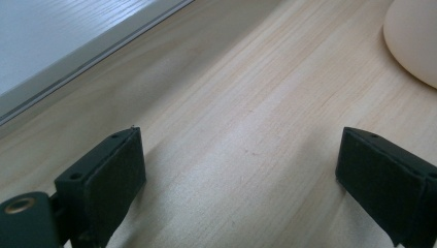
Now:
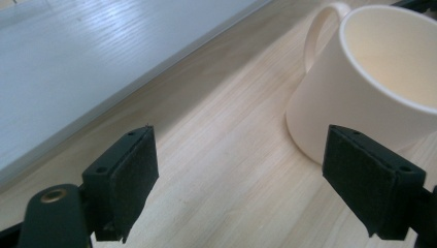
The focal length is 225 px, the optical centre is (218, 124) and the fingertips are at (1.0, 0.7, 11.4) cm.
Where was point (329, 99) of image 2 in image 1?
out of view
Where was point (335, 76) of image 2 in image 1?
out of view
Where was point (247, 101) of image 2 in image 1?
[321, 24]
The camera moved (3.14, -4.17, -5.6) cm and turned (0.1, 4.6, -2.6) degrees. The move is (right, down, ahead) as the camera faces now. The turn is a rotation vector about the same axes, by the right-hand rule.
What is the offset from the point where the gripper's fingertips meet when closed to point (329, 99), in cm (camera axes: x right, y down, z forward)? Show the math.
In image 1: out of view, so can't triangulate
Estimated depth ≈ 13.4 cm
Right of the camera = (x − centre x) × depth ÷ focal length = (329 − 218) × 13.4 ÷ 225 = 6.6 cm
Down from the camera = (y − centre y) × depth ÷ focal length = (99 − 124) × 13.4 ÷ 225 = -1.5 cm
From the fingertips = (right, down, depth) − fingertips = (6.6, -1.5, 13.4) − (1.0, 0.7, 11.4) = (5.6, -2.2, 2.0) cm
Between the fingers? no
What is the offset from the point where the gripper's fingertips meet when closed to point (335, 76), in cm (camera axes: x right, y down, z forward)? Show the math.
In image 1: out of view, so can't triangulate
Estimated depth ≈ 12.5 cm
Right of the camera = (x − centre x) × depth ÷ focal length = (335 − 218) × 12.5 ÷ 225 = 6.5 cm
Down from the camera = (y − centre y) × depth ÷ focal length = (76 − 124) × 12.5 ÷ 225 = -2.7 cm
From the fingertips = (right, down, depth) − fingertips = (6.5, -2.7, 12.5) − (1.0, 0.7, 11.4) = (5.5, -3.4, 1.1) cm
Between the fingers? no
